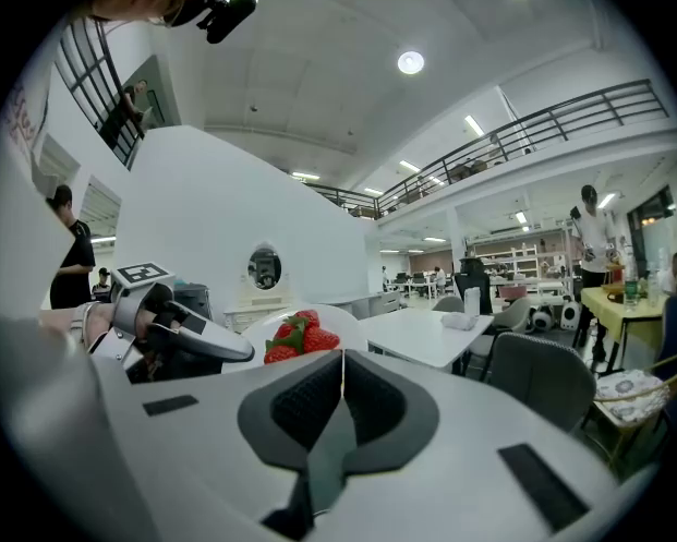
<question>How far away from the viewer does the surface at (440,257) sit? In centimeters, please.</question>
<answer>599.3 cm</answer>
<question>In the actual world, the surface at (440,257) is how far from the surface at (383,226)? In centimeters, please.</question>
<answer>308.0 cm</answer>
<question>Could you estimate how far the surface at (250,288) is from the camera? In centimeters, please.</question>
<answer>207.1 cm</answer>
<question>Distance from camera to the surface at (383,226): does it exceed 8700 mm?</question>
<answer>no</answer>
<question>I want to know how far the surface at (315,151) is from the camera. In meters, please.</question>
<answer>5.528 m</answer>
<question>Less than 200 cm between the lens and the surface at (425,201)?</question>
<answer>no</answer>
